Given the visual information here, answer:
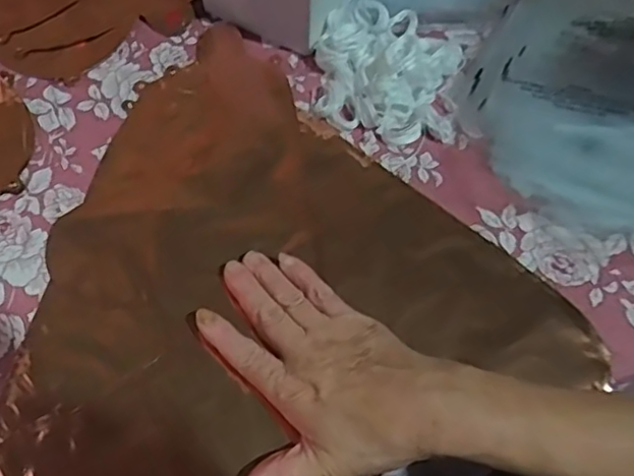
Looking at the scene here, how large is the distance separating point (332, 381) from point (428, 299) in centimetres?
10.8

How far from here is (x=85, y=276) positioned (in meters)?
0.407

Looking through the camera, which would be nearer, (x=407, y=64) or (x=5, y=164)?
(x=5, y=164)

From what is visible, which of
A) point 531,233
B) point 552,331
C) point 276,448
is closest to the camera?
point 276,448

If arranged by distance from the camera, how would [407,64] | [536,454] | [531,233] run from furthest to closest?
[407,64] → [531,233] → [536,454]

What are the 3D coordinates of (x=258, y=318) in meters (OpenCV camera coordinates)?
(-0.039, 0.053, 0.388)

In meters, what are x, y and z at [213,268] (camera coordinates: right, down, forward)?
(-0.075, 0.022, 0.420)

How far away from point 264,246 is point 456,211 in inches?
5.75

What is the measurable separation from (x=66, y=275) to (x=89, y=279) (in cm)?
1.7

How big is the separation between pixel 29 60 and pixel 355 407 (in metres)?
0.412

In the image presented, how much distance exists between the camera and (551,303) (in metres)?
0.430

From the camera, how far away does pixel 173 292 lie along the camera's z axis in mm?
409

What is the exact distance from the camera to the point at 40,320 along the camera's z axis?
385mm

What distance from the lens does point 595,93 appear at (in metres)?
0.539

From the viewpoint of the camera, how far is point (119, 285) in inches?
15.98

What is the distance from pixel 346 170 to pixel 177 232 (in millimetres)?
142

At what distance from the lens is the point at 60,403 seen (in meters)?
0.356

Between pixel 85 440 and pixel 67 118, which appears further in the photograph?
pixel 67 118

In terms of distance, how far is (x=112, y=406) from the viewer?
0.360 m

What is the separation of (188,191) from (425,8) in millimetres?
286

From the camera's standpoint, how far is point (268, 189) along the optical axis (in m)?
0.449

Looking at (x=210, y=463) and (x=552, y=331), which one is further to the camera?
(x=552, y=331)

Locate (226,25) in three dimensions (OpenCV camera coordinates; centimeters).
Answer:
(-8.5, -19.1, 55.0)
